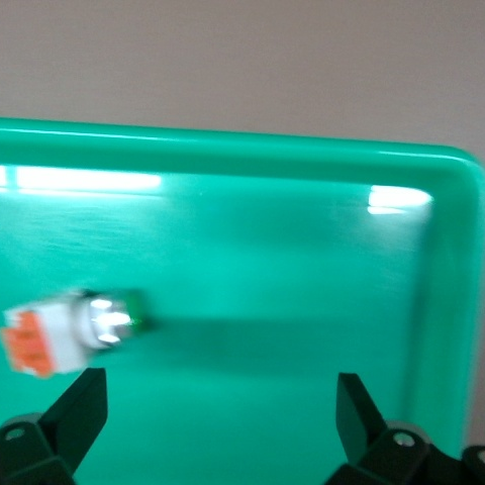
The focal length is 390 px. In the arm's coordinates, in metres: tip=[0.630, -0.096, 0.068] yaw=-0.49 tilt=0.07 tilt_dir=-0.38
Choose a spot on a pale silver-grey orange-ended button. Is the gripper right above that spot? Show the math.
Pale silver-grey orange-ended button: at (73, 333)
Spot straight below the gripper: (221, 341)
Error right in the picture ≈ -0.075 m
Error up in the picture ≈ 0.015 m
Picture right, in the arm's axes = (cos(yaw), sin(yaw)) = (cos(-0.49), sin(-0.49)) = (0.882, -0.471)
Picture up, in the arm's axes = (-sin(yaw), cos(yaw)) = (0.471, 0.882)
Move = error right × picture right + error up × picture up = -0.075 × (0.882, -0.471) + 0.015 × (0.471, 0.882) = (-0.059, 0.049) m
Goal = tip + move = (0.630, -0.096) + (-0.059, 0.049) = (0.571, -0.047) m
Distance to move = √((-0.059)² + 0.049²) = 0.077 m
Lined up (within 0.02 m)? 0.077 ≥ 0.02, so no
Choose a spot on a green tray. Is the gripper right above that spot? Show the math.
Green tray: at (224, 141)
Spot straight below the gripper: (221, 341)
Error right in the picture ≈ 0.004 m
Error up in the picture ≈ 0.111 m
Picture right, in the arm's axes = (cos(yaw), sin(yaw)) = (cos(-0.49), sin(-0.49)) = (0.882, -0.471)
Picture up, in the arm's axes = (-sin(yaw), cos(yaw)) = (0.471, 0.882)
Move = error right × picture right + error up × picture up = 0.004 × (0.882, -0.471) + 0.111 × (0.471, 0.882) = (0.056, 0.096) m
Goal = tip + move = (0.630, -0.096) + (0.056, 0.096) = (0.686, 0.000) m
Distance to move = √(0.056² + 0.096²) = 0.111 m
Lined up (within 0.02 m)? 0.111 ≥ 0.02, so no
